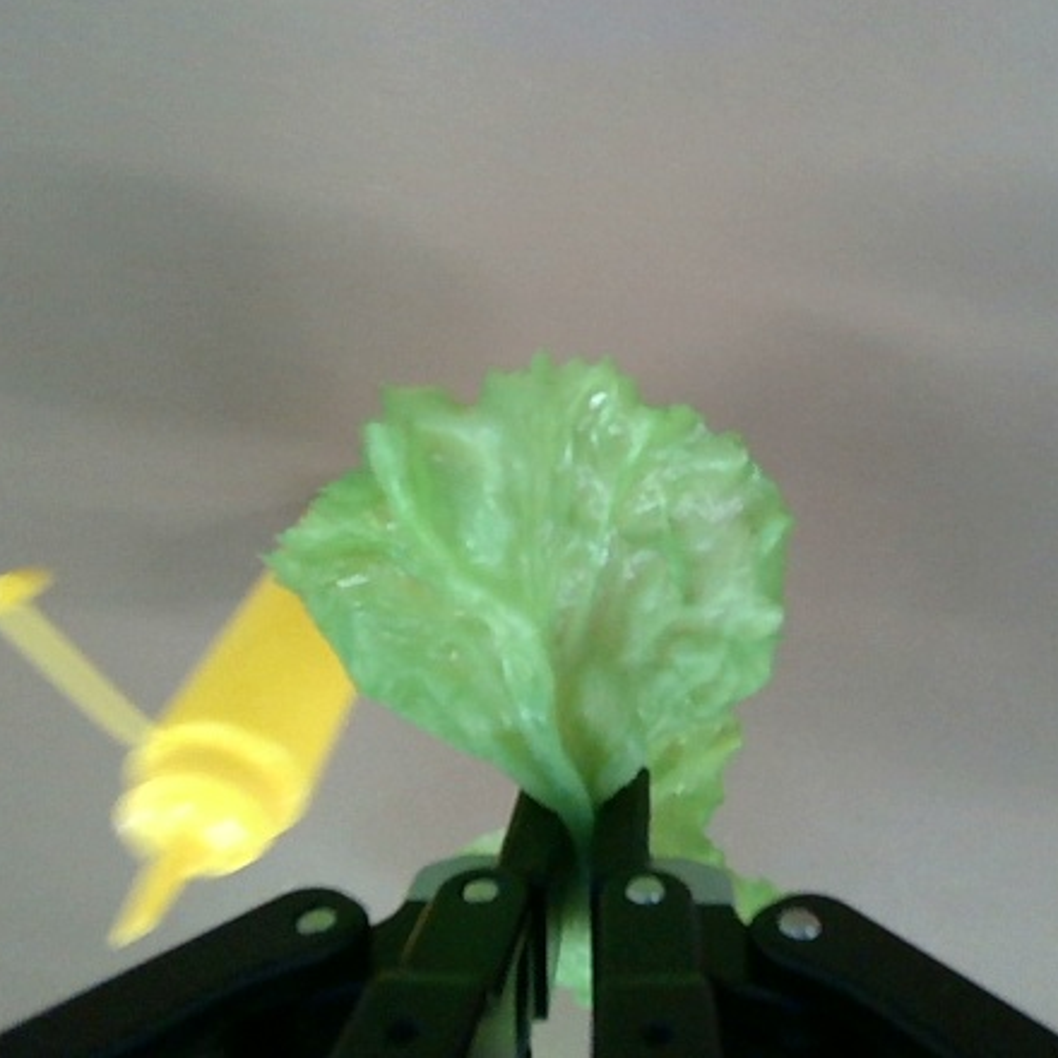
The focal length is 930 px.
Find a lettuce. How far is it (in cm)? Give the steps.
Pixel: (542, 571)
Edge pixels: (364, 436), (741, 699)
Apparent size = √((741 − 364)² + (699 − 436)²) = 460 px
Real size ≈ 7.8 cm
Distance = focal length × real size / apparent size = 930 × 7.8 / 460 = 15.8 cm
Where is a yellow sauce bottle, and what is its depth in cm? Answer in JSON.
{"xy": [222, 775], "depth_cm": 24.3}
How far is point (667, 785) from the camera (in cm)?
15.1
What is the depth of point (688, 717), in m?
0.149
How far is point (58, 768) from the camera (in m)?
0.435
